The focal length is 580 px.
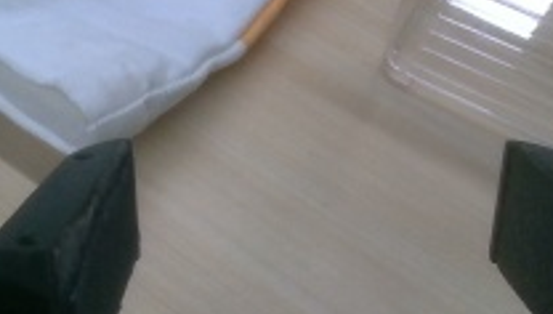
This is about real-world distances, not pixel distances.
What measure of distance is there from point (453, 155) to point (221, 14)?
0.319 feet

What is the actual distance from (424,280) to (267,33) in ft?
0.367

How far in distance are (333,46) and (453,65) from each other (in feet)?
0.155

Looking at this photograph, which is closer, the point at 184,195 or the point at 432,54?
the point at 184,195

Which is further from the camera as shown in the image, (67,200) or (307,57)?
(307,57)

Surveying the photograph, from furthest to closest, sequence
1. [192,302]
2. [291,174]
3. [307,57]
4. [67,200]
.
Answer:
1. [307,57]
2. [291,174]
3. [192,302]
4. [67,200]

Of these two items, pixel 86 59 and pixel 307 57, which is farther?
pixel 307 57

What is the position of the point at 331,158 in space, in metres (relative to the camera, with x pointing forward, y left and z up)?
(0.202, -0.019, 0.000)

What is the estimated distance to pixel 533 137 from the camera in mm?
213

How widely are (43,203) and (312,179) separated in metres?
0.129

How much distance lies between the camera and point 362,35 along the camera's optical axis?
0.233 metres

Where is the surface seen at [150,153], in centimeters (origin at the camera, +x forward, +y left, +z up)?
(19.9, 4.4, 0.2)

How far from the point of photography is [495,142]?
21.0cm

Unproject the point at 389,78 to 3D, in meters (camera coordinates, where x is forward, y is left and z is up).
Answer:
(0.222, -0.043, 0.030)

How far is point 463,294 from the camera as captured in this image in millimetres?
181

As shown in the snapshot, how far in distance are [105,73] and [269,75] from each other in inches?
2.51

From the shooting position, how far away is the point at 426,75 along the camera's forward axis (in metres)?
0.224

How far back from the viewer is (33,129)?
18.8cm

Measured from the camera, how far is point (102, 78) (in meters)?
0.182

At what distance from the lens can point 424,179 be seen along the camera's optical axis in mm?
201

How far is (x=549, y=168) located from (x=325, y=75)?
0.458 feet

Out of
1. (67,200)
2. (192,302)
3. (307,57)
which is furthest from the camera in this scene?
(307,57)

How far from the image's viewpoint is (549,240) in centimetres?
8.7
